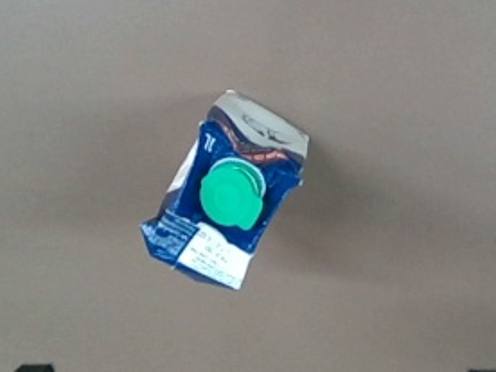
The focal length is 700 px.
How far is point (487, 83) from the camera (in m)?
0.55
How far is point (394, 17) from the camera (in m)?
0.54
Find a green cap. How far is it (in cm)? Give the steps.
Location: (234, 184)
Endpoints: (226, 226), (237, 158)
Size in pixels = √((237 - 226)² + (226 - 158)²) = 69 px
True size ≈ 3.5 cm
Depth = focal length × true size / size in pixels = 700 × 3.5 / 69 = 35.5 cm
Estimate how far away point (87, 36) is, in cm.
54.4
